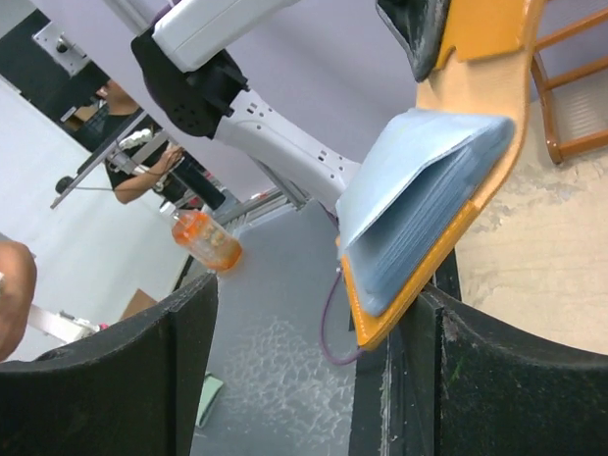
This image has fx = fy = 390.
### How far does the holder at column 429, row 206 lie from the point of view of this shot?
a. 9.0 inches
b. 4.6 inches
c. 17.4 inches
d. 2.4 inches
b

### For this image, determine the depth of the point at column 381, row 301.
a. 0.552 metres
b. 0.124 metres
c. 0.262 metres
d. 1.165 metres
b

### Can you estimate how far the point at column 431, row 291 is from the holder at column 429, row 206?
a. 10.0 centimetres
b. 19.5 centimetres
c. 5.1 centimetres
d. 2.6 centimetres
d

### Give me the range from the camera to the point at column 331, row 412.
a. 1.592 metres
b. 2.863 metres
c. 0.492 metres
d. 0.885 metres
c

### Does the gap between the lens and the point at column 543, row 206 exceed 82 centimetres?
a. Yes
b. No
b

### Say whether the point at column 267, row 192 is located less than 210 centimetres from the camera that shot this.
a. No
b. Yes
b

